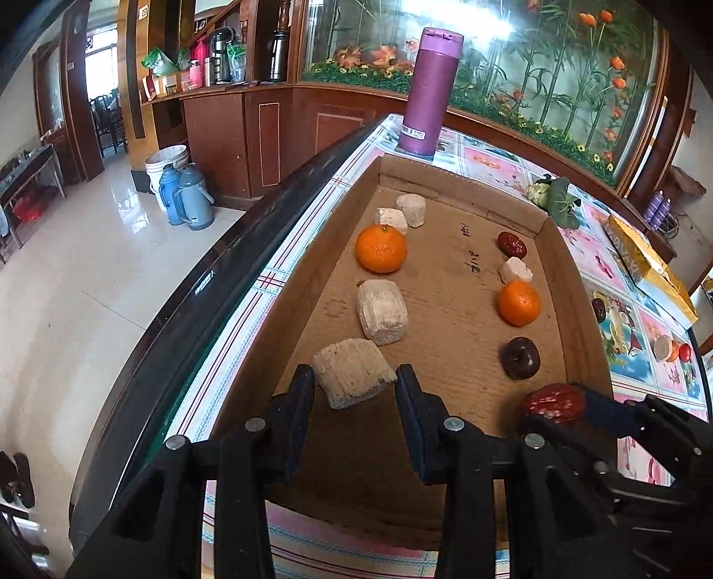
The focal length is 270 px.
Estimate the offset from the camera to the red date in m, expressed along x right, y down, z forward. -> 0.147, -0.052, 0.221
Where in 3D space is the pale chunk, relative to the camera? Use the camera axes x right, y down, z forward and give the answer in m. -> -0.001, 0.030, 0.109
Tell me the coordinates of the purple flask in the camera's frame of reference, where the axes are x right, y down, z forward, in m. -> 0.110, -0.303, 0.303
